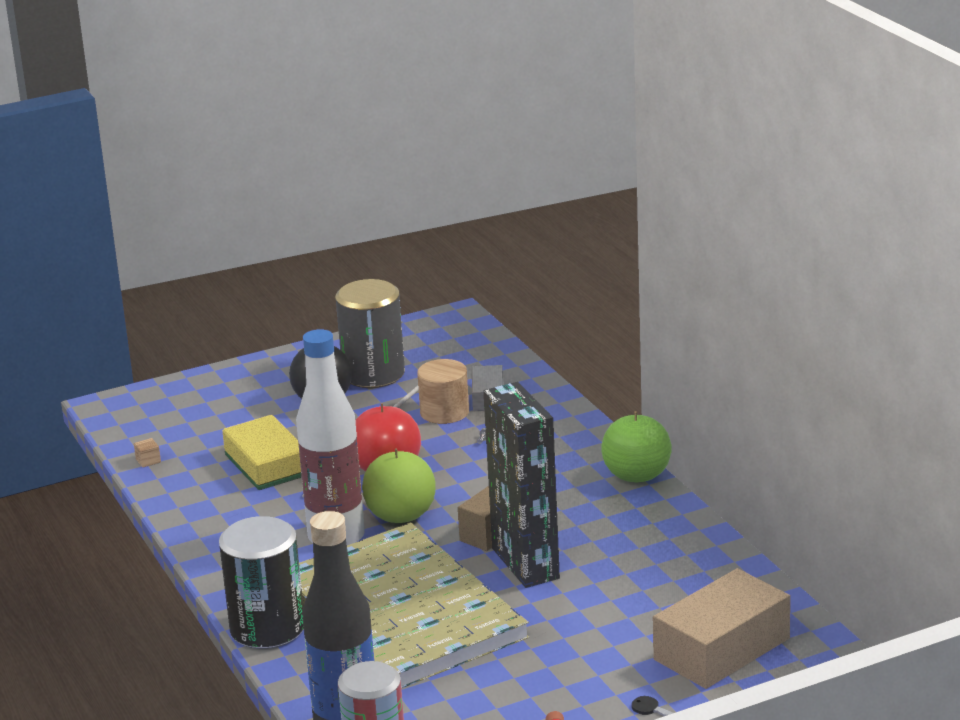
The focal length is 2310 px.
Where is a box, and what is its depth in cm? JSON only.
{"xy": [721, 628], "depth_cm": 213.6}
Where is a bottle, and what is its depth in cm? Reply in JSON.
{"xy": [328, 440], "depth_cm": 233.2}
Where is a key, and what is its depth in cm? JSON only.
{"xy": [648, 706], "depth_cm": 211.3}
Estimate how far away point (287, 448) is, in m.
2.514
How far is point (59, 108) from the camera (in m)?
3.789
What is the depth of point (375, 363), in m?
2.680
